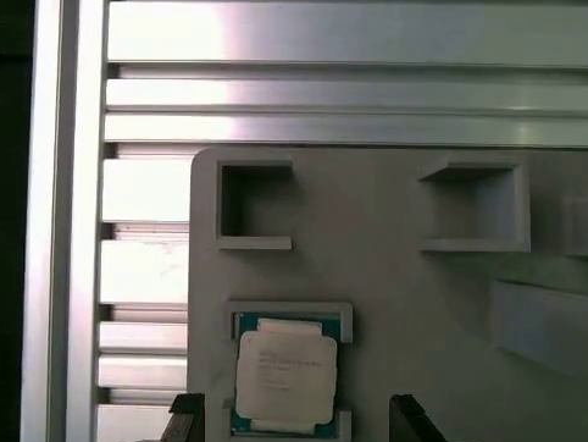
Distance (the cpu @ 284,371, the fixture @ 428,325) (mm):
72
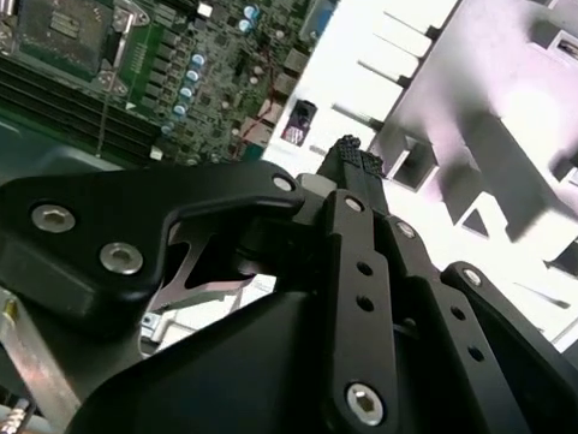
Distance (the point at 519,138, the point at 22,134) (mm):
384
